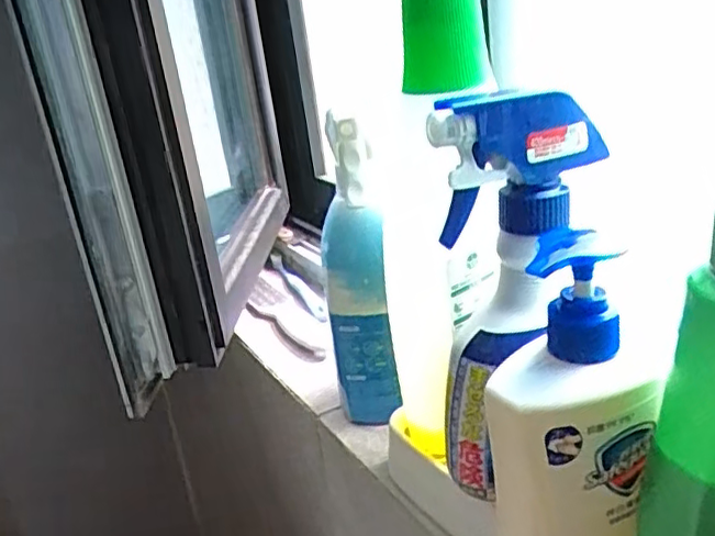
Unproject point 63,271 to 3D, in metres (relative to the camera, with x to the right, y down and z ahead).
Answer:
(-0.438, 0.006, 1.032)

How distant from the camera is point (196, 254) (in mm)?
498

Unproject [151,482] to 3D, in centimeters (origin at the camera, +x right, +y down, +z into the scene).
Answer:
(-38.9, 40.5, 130.9)

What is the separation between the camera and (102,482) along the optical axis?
131.7 cm

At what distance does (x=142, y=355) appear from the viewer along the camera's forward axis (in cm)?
52.1

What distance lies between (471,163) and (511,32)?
0.183 m

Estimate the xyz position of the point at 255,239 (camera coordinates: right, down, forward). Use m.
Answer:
(-0.100, -0.027, 0.681)

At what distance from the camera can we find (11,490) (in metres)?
1.327

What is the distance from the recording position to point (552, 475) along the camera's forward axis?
289mm

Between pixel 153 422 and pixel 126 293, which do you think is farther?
pixel 153 422

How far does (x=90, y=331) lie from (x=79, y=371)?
102mm

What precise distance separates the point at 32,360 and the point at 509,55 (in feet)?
3.336

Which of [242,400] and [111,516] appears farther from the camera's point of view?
[111,516]

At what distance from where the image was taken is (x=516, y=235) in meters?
0.339

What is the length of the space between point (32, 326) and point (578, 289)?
1060 millimetres

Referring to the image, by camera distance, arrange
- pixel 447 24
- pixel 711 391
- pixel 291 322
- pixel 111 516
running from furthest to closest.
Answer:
pixel 111 516, pixel 291 322, pixel 447 24, pixel 711 391

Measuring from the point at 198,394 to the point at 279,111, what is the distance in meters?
0.463

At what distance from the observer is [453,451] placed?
1.204 ft

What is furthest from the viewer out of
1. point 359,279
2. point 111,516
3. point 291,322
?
point 111,516

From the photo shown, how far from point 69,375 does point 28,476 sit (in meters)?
0.275

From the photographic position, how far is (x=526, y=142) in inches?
12.37

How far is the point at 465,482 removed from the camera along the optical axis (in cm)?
36.8

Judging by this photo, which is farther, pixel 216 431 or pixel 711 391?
pixel 216 431
